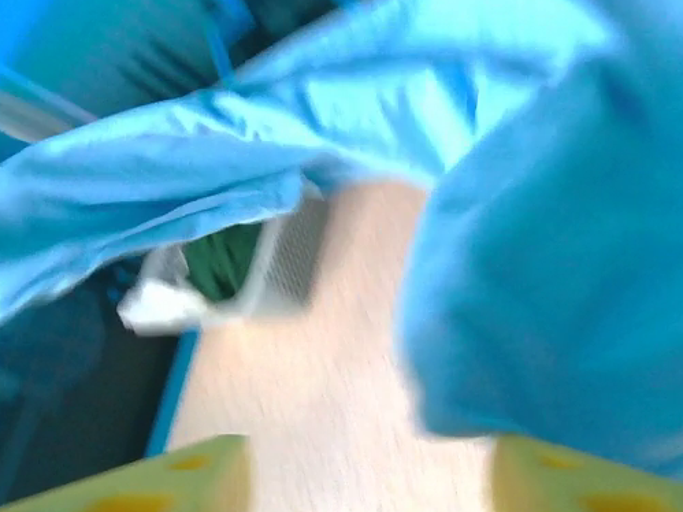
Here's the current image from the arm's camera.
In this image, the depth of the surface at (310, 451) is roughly 58.1 centimetres.
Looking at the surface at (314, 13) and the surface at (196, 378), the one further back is the surface at (196, 378).
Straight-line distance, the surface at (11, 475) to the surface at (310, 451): 47.2 centimetres.
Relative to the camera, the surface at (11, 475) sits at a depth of 75.7 centimetres.
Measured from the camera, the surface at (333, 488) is 53.5 centimetres away.
